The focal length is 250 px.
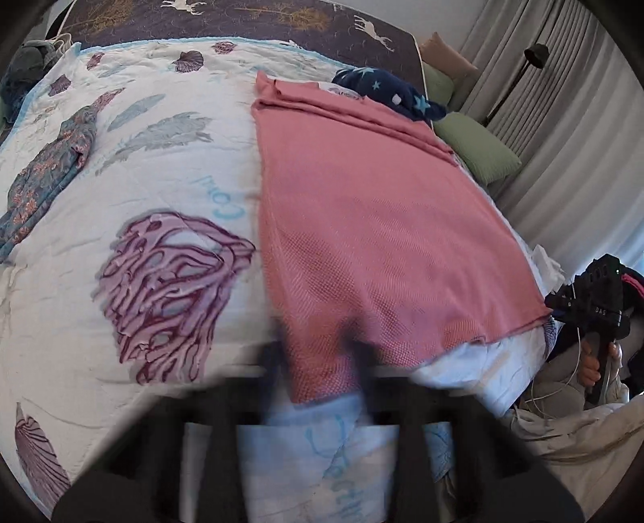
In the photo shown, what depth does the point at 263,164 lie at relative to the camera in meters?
0.19

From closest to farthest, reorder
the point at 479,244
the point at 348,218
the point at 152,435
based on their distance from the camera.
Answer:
the point at 152,435 < the point at 348,218 < the point at 479,244

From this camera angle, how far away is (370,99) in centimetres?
45.8

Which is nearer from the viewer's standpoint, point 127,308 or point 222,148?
point 127,308

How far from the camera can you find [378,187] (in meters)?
0.23

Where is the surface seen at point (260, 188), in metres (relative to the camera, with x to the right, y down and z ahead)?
(-0.044, -0.055, 0.176)

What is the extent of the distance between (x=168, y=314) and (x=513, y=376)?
26.4 centimetres

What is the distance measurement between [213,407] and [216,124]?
26.7 centimetres

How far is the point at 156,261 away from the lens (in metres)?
0.12

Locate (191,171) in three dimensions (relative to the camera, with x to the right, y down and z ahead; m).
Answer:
(-0.100, -0.071, 0.167)

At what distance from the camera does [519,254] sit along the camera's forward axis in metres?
0.27

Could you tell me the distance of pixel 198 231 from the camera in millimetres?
137

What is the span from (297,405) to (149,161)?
21.7cm

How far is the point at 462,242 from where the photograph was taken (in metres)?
0.23

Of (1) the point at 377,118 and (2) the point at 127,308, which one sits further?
(1) the point at 377,118

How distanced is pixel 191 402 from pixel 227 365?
36 mm

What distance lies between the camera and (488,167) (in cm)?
91.3
